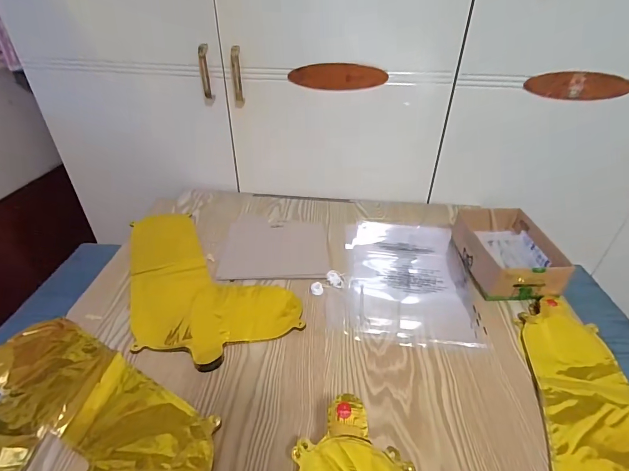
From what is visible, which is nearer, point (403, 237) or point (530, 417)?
point (530, 417)

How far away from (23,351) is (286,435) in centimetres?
39.8

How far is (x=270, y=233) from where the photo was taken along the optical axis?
734 millimetres

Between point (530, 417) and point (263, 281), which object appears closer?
point (530, 417)

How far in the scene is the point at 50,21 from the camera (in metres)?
0.844

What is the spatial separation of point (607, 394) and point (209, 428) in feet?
1.626

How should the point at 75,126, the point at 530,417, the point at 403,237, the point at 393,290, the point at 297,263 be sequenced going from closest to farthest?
the point at 530,417, the point at 393,290, the point at 297,263, the point at 403,237, the point at 75,126

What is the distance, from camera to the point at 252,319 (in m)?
0.546

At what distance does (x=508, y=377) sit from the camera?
47.9 centimetres

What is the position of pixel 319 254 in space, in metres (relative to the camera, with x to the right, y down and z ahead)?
(0.010, 0.037, 0.684)

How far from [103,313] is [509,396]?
0.601 metres

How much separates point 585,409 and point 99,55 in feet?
4.085

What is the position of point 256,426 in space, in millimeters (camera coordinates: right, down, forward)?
(-68, 225, 417)

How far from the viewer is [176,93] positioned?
114.2 centimetres

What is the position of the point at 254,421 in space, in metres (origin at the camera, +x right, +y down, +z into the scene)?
(-0.071, 0.222, 0.422)

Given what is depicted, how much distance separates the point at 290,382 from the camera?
1.526 feet

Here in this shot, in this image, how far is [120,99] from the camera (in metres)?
1.019

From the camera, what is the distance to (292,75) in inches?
28.67

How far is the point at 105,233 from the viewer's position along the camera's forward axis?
1.078m

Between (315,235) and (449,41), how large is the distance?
459mm

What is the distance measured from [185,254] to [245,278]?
133mm

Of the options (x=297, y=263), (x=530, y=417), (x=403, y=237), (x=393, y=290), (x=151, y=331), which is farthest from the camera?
(x=403, y=237)

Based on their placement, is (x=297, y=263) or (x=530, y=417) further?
(x=297, y=263)
